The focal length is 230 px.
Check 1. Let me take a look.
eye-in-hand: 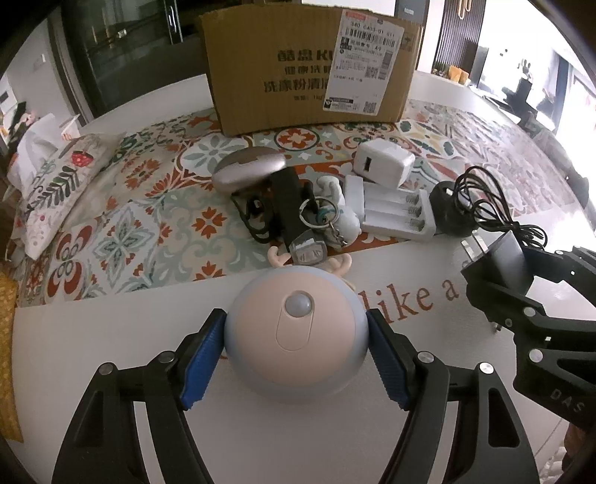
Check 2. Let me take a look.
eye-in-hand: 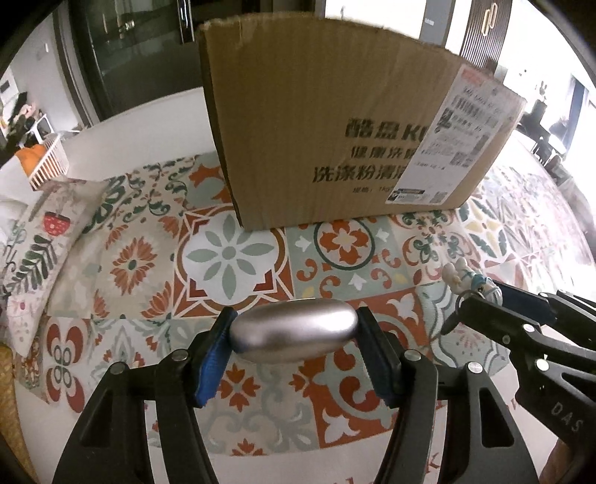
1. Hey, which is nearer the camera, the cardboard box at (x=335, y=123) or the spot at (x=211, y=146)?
cardboard box at (x=335, y=123)
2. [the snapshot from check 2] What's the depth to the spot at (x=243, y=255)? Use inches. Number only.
6.8
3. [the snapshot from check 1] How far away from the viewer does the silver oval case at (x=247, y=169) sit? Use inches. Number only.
6.5
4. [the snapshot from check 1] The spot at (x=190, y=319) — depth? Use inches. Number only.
5.4
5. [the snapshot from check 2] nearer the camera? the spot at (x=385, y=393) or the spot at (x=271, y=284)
spot at (x=385, y=393)
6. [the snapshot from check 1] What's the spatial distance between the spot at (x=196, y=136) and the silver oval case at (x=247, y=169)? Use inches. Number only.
5.7
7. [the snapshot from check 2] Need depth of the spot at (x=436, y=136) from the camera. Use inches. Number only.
4.5
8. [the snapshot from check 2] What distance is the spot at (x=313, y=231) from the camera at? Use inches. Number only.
7.3
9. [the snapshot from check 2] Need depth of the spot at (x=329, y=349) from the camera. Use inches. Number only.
3.8
